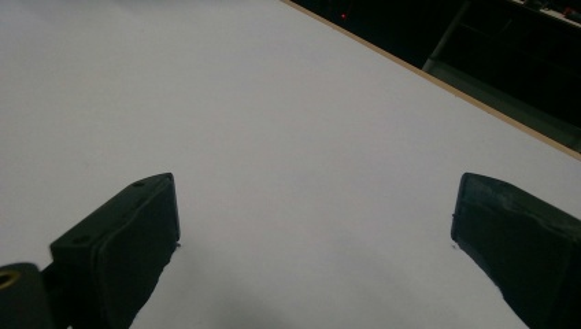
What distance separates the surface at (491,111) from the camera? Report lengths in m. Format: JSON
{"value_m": 0.371}

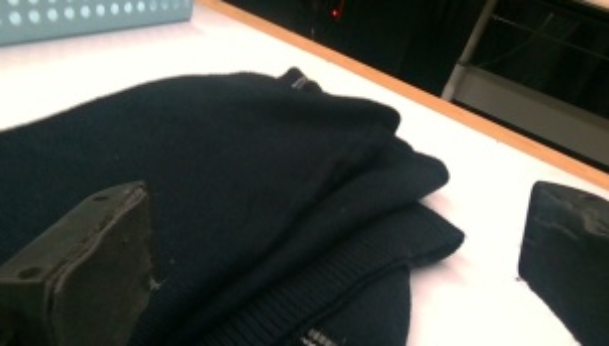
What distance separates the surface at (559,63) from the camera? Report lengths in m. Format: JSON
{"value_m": 1.500}

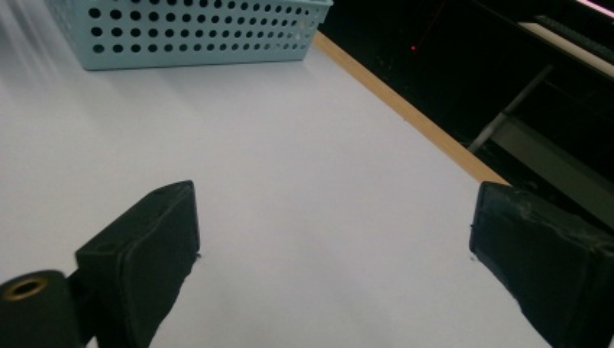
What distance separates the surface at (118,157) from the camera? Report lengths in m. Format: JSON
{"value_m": 0.228}

